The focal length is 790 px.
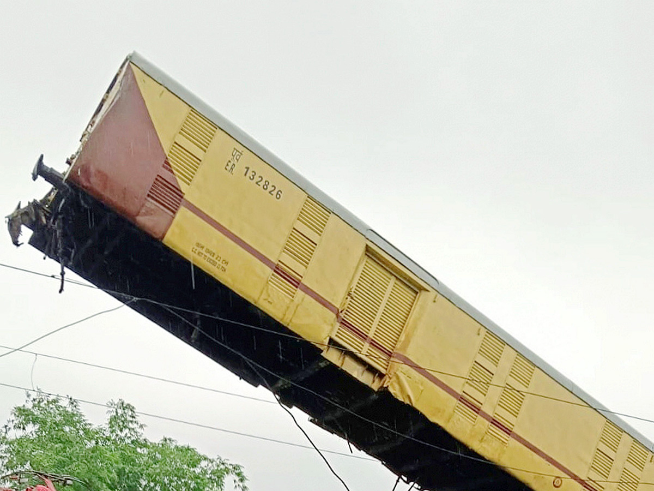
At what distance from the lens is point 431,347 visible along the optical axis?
842 cm

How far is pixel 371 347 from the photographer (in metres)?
8.19

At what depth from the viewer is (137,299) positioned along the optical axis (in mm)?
8523

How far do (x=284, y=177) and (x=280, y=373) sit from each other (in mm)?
2445

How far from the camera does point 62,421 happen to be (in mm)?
14031

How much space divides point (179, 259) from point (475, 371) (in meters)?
3.54

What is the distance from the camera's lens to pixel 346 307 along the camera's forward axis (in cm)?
804

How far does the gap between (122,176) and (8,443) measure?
27.2 ft

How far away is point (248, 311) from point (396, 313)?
1580mm

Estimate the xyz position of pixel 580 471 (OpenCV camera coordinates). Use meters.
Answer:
(3.07, 2.73, 9.58)

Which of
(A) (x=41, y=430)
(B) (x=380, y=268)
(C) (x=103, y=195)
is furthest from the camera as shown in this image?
(A) (x=41, y=430)

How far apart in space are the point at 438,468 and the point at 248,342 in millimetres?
3153

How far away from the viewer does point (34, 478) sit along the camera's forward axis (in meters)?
8.90

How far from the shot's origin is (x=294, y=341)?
318 inches

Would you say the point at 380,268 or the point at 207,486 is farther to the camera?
the point at 207,486

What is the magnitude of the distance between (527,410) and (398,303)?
2153 millimetres

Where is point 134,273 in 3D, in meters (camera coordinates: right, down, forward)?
(-2.06, 0.29, 8.45)

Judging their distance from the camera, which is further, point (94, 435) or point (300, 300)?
point (94, 435)

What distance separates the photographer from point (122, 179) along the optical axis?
7.13 metres

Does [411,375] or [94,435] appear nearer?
[411,375]

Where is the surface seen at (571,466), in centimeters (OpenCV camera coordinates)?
(294, 266, 949)

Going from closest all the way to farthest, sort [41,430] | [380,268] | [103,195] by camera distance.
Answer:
1. [103,195]
2. [380,268]
3. [41,430]

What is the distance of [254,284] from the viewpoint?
7.60 metres
